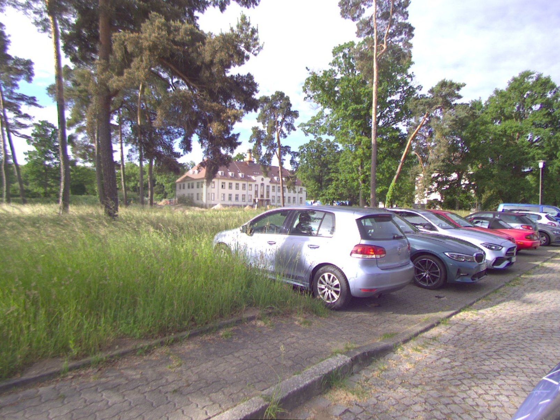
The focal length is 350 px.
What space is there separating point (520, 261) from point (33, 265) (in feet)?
38.6

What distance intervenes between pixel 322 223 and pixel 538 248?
41.8 ft

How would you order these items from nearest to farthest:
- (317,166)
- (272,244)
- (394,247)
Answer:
1. (394,247)
2. (272,244)
3. (317,166)

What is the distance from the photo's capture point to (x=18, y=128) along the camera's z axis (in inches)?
1788

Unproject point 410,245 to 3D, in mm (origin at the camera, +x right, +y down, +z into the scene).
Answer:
(2103, 556, 5644)

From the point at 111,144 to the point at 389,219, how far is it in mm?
10563

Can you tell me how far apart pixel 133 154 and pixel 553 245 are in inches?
701

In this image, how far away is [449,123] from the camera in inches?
1861

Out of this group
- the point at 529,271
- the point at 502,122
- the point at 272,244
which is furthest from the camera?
the point at 502,122

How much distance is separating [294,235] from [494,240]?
5.68 metres

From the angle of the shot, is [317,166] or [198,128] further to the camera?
[317,166]

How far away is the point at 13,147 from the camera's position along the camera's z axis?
118ft

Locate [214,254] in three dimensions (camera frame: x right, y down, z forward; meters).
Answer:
(-0.96, 0.63, 5.10)

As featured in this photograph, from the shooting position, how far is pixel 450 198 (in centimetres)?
6999

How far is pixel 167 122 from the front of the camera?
766 centimetres

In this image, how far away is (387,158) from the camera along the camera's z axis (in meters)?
53.5

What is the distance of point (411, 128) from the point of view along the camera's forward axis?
52.6 metres

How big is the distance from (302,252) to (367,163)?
49256mm

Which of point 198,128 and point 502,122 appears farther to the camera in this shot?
point 502,122

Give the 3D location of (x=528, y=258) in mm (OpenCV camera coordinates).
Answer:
(7877, 1469, 11158)

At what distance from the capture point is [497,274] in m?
8.16

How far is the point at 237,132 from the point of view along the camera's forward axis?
10.3 m

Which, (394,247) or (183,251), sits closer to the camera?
(183,251)
